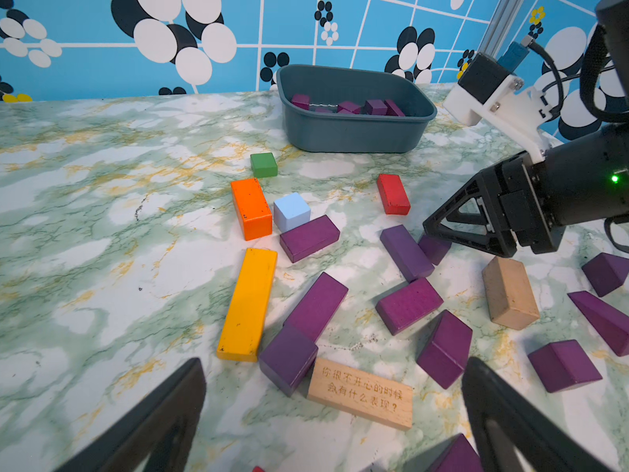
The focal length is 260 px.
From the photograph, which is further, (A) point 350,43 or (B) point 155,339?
(A) point 350,43

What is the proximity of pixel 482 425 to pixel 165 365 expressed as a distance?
206mm

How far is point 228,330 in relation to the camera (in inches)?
8.30

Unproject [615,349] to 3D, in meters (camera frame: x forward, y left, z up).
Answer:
(0.249, -0.296, -0.105)

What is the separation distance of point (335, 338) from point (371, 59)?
58.3 cm

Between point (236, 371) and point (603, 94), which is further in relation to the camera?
point (603, 94)

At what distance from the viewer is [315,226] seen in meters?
0.289

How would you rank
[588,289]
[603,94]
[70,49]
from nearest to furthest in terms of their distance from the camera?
[588,289] < [70,49] < [603,94]

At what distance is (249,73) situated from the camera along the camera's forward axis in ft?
1.601

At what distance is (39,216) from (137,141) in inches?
5.46

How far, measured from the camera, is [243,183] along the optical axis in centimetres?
29.5

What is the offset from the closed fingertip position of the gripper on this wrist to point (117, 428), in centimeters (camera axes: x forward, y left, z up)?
(-3.0, 5.2, 0.3)

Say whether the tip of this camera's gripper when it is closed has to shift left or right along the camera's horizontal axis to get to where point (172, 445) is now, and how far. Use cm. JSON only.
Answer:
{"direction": "left", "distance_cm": 4.8}

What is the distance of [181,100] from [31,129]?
0.614 ft

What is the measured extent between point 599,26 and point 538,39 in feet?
2.244

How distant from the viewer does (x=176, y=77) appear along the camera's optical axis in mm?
446

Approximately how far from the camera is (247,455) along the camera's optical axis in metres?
0.180

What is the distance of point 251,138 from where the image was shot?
401mm

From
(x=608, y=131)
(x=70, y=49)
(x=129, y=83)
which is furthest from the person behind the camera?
(x=129, y=83)

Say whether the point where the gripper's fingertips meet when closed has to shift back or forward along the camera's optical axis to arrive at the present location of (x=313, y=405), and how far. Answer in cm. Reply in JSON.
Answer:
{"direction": "forward", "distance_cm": 10.3}

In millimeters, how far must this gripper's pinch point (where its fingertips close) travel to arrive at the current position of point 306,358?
103

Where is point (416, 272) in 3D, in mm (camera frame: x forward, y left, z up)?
(265, -105, -34)

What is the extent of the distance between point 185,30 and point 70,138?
8.81 inches

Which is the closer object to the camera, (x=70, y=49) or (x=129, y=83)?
(x=70, y=49)

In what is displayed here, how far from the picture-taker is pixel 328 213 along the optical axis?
1.065 ft

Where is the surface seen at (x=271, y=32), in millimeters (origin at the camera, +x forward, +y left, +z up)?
(458, 76, 341)

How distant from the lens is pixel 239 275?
25.8 centimetres
